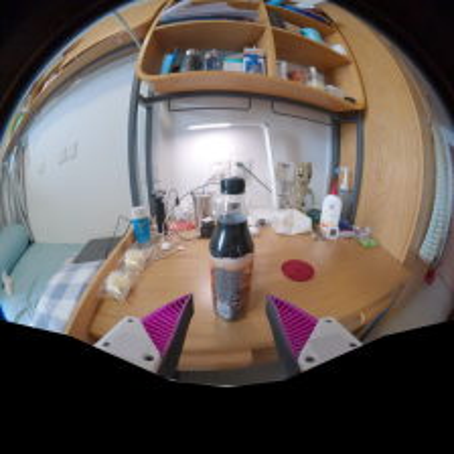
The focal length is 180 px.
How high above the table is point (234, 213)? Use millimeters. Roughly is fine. 197 mm
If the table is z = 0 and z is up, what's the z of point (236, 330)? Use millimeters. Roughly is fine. 0 mm
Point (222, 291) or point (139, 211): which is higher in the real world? point (139, 211)
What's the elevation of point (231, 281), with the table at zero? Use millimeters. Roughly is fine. 105 mm
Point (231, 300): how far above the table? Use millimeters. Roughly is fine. 64 mm
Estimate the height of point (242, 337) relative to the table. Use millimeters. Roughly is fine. 0 mm
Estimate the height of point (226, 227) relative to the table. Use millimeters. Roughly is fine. 181 mm
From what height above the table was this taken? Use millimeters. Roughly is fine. 277 mm
